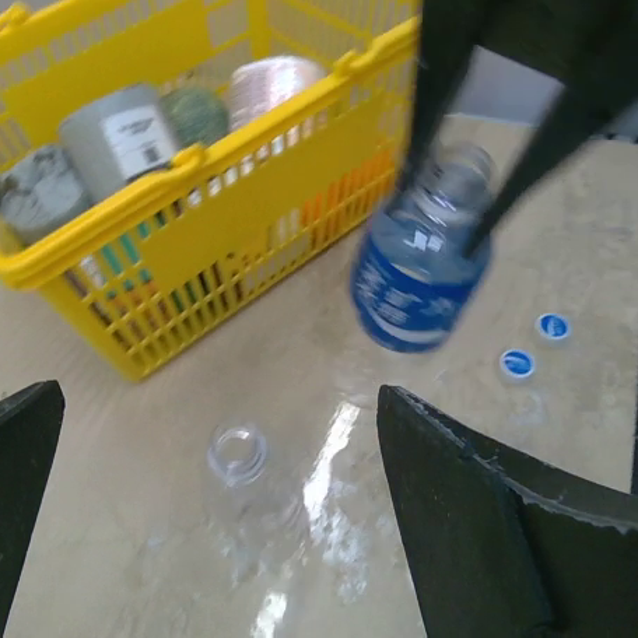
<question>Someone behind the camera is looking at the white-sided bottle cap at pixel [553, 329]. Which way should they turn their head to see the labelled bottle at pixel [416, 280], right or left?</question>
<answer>left</answer>
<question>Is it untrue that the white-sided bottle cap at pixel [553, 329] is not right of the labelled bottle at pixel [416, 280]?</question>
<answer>yes</answer>
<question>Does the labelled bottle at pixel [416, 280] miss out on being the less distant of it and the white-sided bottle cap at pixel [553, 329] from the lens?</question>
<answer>no</answer>
